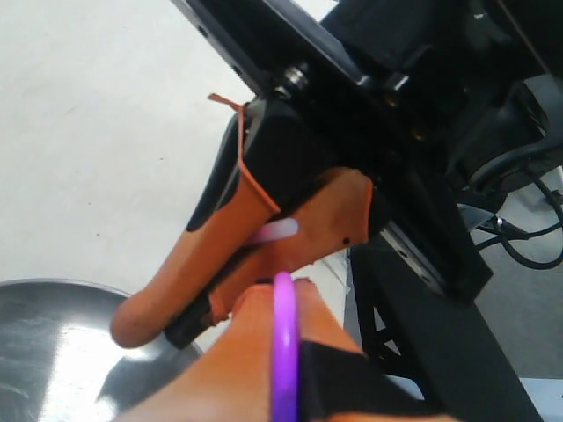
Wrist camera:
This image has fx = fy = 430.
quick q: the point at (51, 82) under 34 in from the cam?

Yes.

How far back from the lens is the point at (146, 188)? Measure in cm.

Looks like 37.1 cm.

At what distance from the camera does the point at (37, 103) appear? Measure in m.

0.382 m.

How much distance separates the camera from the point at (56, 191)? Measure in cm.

The depth is 34.4 cm.

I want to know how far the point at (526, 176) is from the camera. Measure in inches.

I'd say 12.1 in.

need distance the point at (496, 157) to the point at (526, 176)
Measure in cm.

3.2 cm or so.

